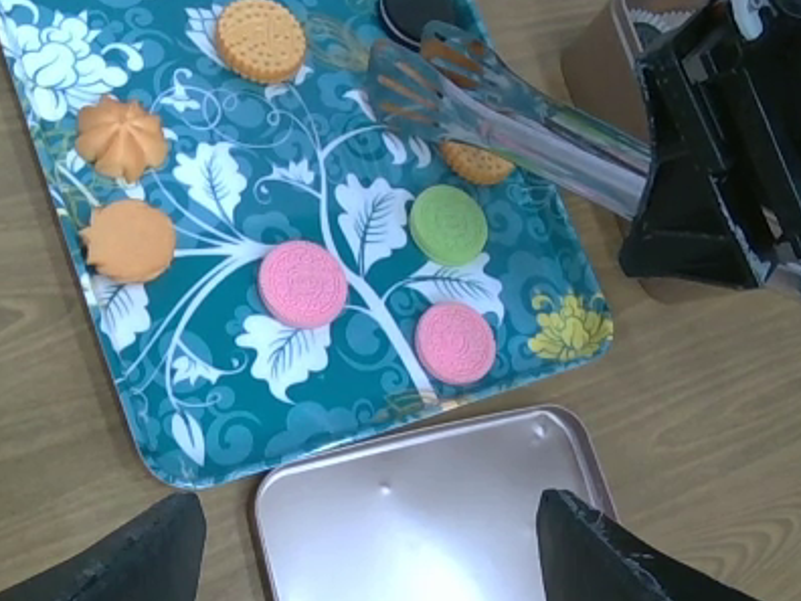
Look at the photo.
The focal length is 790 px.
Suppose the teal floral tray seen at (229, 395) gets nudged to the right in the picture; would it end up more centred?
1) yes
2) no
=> 1)
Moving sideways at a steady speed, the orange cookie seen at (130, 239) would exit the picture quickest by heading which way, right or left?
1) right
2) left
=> 2)
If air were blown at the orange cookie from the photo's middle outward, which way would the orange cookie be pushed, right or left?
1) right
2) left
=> 2)
